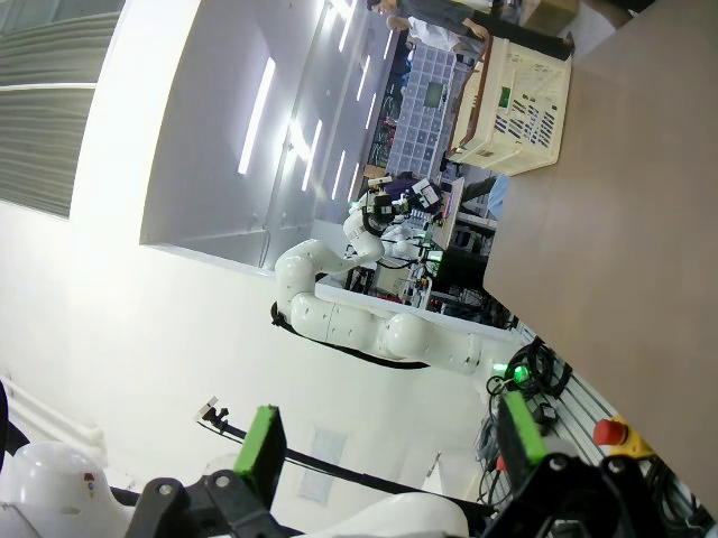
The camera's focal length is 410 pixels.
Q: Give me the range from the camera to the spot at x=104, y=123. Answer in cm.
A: ~243 cm
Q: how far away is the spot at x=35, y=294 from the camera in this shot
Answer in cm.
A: ~242 cm
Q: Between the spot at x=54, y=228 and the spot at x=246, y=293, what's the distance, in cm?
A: ~171 cm
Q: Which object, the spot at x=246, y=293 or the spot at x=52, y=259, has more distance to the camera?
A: The spot at x=52, y=259
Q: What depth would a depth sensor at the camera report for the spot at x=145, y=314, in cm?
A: ~215 cm
